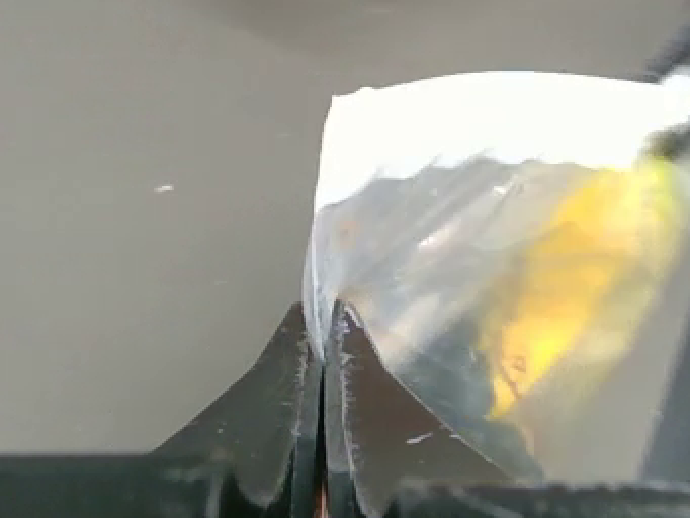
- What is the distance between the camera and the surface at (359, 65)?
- 497 mm
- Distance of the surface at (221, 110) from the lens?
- 486 mm
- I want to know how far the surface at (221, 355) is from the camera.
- 431 mm
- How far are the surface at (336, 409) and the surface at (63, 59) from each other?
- 468 mm
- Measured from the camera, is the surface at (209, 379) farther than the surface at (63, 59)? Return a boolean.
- false
